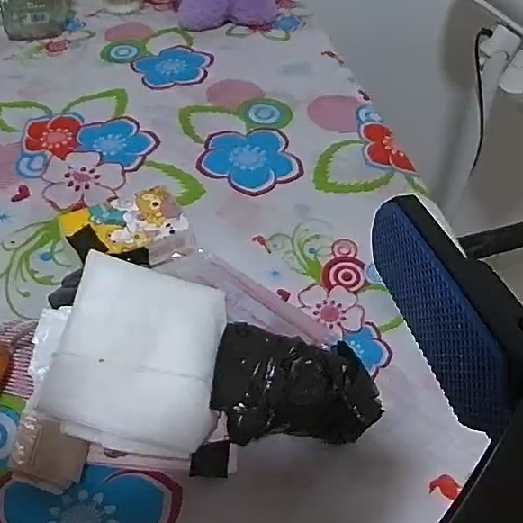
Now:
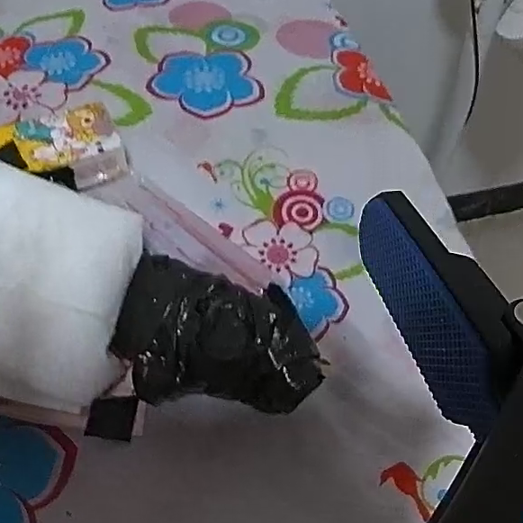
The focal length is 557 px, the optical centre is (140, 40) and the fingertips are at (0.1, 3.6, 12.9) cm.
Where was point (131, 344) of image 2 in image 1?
[224, 398]
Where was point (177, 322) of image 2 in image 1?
[266, 378]
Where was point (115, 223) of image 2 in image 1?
[204, 300]
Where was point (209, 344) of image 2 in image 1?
[293, 393]
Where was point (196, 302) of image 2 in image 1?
[280, 361]
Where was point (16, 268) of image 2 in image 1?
[129, 345]
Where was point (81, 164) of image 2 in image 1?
[155, 245]
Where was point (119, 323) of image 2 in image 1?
[214, 382]
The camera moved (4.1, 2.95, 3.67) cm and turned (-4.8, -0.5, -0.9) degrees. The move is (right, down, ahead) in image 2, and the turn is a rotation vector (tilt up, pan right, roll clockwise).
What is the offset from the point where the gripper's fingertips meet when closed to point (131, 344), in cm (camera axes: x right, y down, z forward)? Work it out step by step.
Match in image 1: (224, 398)
Lens distortion: too large to triangulate
Depth by eye: about 18.6 cm
Right of the camera: about -0.3 cm
Down from the camera: about 11.4 cm
From the fingertips = (right, down, depth) - fingertips = (-0.3, 11.4, 18.6) - (0.1, 3.6, 12.9) = (-0.4, 7.8, 5.7) cm
Would the fingertips close on that exact spot? no
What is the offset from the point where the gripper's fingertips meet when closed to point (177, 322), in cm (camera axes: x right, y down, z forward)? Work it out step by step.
Match in image 1: (266, 378)
Lens distortion: too large to triangulate
Depth by eye: about 18.0 cm
Right of the camera: about 1.3 cm
Down from the camera: about 10.0 cm
From the fingertips = (right, down, depth) - fingertips = (1.3, 10.0, 18.0) - (0.1, 3.6, 12.9) = (1.2, 6.4, 5.1) cm
Would the fingertips close on that exact spot? no
